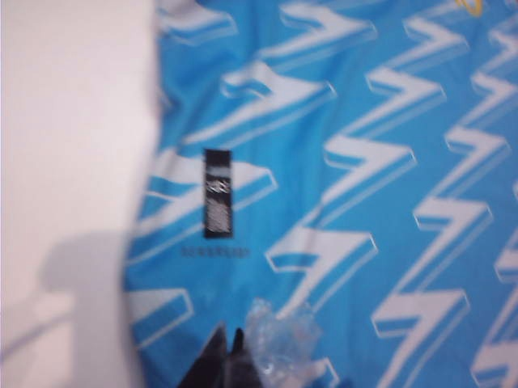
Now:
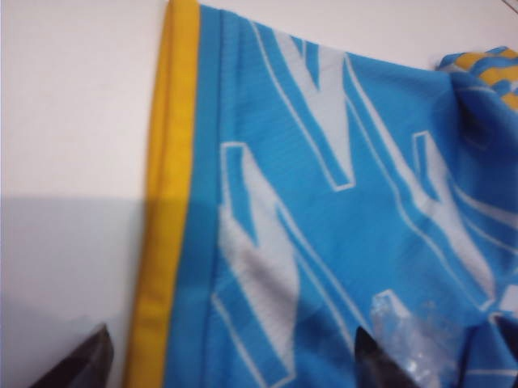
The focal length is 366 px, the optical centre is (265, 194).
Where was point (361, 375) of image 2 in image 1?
on the gripper
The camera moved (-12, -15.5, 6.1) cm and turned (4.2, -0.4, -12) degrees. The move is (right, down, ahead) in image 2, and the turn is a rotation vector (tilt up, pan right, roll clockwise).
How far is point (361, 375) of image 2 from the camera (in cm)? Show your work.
Match in image 1: it moves with the camera, so can't triangulate
Depth by eye ≈ 9.0 cm
